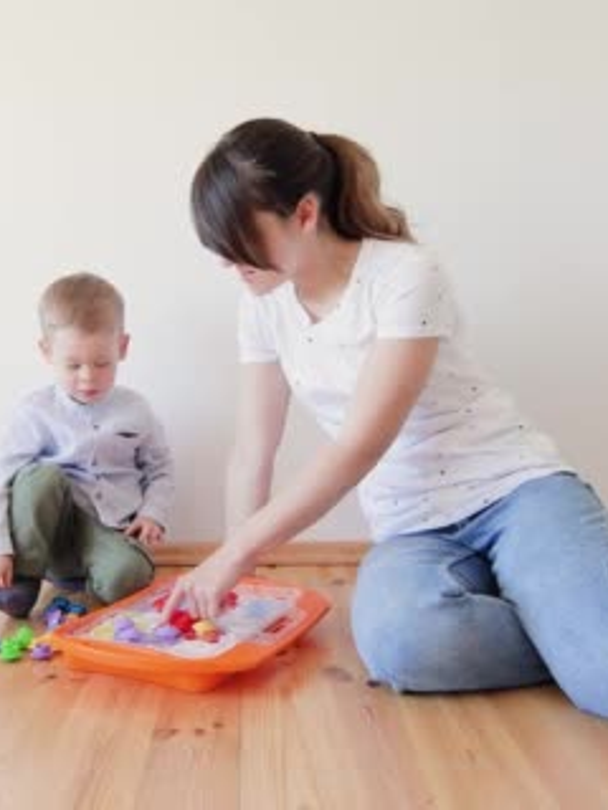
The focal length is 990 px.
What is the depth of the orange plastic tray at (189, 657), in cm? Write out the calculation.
Opposite edges: (47, 635), (307, 633)
Real size ≈ 29.4 cm
Size in pixels = √((307 - 47)² + (635 - 633)²) = 260 px
Distance from the camera = focal length · real size / size in pixels = 990 · 29.4 / 260 = 111.9 cm
